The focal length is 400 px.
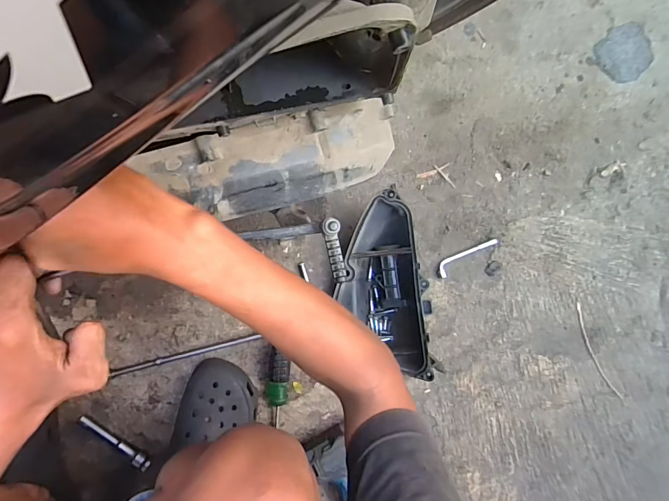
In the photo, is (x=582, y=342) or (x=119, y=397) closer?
(x=119, y=397)

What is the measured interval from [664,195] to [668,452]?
1.621ft

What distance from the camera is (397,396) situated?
36.4 cm

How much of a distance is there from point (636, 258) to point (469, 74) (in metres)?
0.476

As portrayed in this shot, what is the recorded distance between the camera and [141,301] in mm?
632

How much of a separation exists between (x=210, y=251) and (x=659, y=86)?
0.954 meters

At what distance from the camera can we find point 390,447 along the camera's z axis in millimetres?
316

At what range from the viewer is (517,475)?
0.711 metres

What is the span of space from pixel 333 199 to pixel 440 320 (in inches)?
11.13

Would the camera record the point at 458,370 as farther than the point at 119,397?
Yes

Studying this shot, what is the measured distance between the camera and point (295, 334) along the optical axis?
12.91 inches

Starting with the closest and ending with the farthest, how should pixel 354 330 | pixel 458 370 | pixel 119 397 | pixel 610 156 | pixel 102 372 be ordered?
pixel 102 372, pixel 354 330, pixel 119 397, pixel 458 370, pixel 610 156

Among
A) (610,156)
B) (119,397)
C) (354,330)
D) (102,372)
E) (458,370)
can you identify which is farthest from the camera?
(610,156)

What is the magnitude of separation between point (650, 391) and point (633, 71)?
62.1 centimetres

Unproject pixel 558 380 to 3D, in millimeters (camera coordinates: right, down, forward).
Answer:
(405, 236, 716)

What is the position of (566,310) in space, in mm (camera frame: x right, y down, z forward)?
(427, 110, 727)

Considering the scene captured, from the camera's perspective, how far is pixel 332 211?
0.685 metres

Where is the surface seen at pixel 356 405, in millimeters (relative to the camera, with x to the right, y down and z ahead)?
(20, 138, 353)

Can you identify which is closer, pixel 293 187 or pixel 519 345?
pixel 293 187

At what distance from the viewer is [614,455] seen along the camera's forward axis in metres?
0.732

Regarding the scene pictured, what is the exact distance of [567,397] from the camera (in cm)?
72.2

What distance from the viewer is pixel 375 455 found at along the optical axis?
12.35 inches

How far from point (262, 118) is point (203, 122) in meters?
0.047
